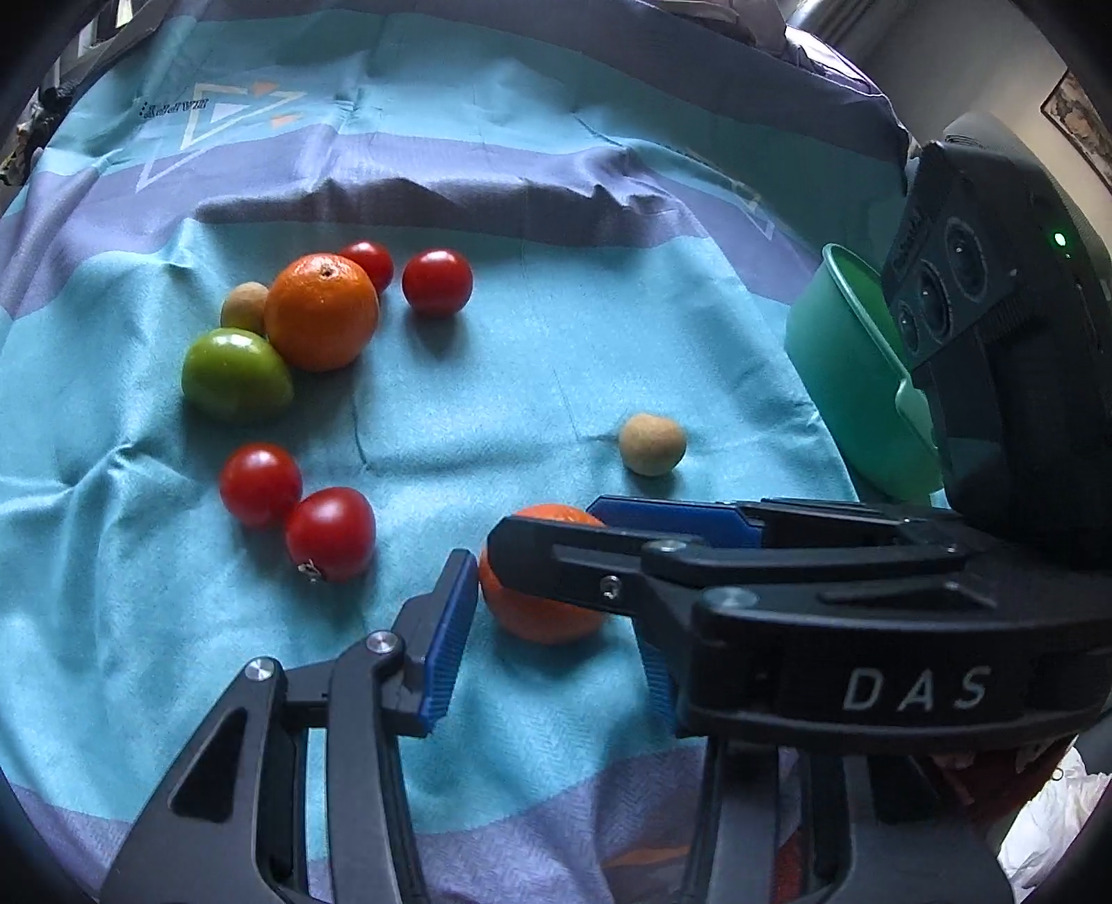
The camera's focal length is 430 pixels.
Q: A scanner reads this picture one horizontal line at a time, beginning with the top line. Which of the small tan fruit at [650, 444] or the orange at [322, 302] does it reach first? Format: JSON
A: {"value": "the orange"}
Q: If you pan a magnifier downward starting at the photo's top edge, which of the orange at [322, 302] or the small tan fruit at [650, 444] does it pass over first? Format: JSON
A: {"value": "the orange"}
Q: Which appears later when sweeping across the photo from left to right, the orange at [322, 302] or the small tan fruit at [650, 444]? Format: JSON
A: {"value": "the small tan fruit"}
Q: With zero at the image's left edge, would a horizontal ruler reading at the small tan fruit at [650, 444] exceed one at the orange at [322, 302]? Format: JSON
A: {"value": "yes"}
Q: If the two objects were actually the same size, which would look bigger in the image, the small tan fruit at [650, 444] or the green fruit at [233, 375]? Format: JSON
A: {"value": "the green fruit"}
